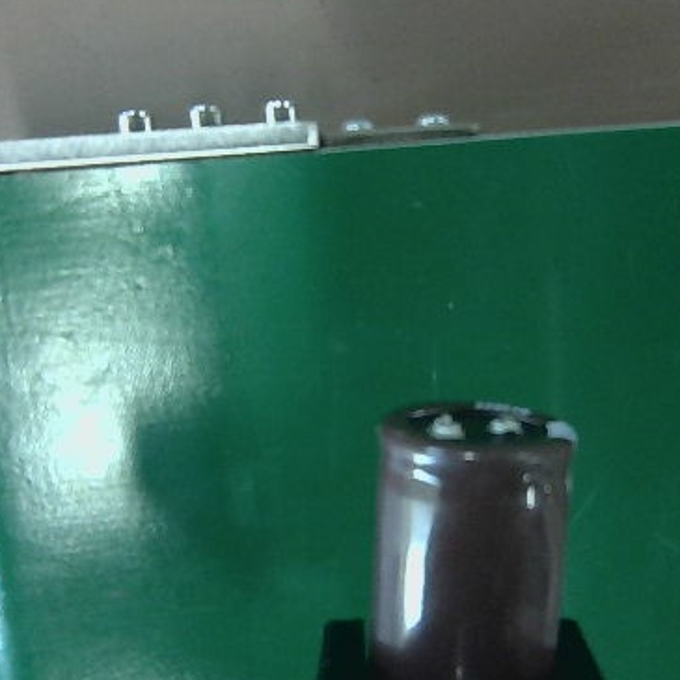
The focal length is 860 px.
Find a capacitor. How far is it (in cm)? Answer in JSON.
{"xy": [474, 474], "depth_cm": 12.3}
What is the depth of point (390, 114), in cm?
23.8
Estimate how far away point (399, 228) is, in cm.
17.4
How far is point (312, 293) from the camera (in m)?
0.17
